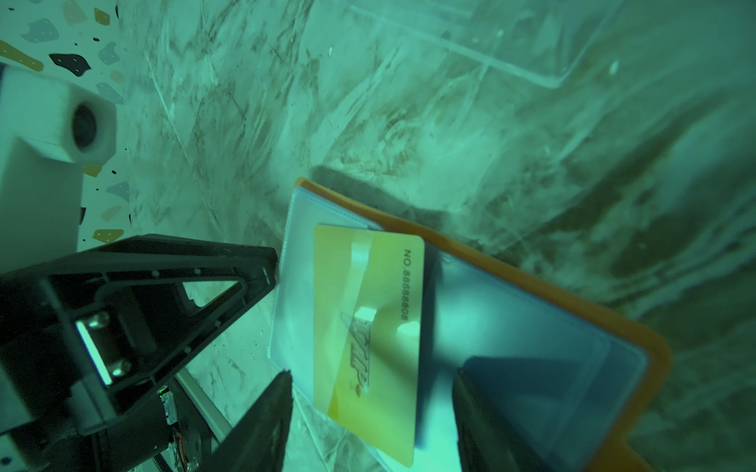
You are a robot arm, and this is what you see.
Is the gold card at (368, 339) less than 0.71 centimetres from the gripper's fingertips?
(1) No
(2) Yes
(1)
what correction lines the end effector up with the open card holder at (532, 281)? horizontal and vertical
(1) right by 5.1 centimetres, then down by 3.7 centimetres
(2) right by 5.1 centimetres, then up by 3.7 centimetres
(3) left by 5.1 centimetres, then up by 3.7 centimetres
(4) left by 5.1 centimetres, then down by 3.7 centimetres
(2)
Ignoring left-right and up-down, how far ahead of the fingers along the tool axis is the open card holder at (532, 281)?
0.6 centimetres
